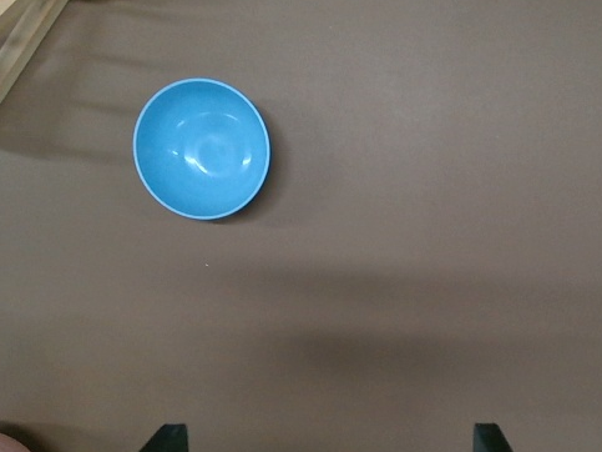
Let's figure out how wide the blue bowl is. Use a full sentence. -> The real-world width of the blue bowl is close to 136 mm.
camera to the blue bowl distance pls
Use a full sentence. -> Seen from the camera, the blue bowl lies at a depth of 505 mm.
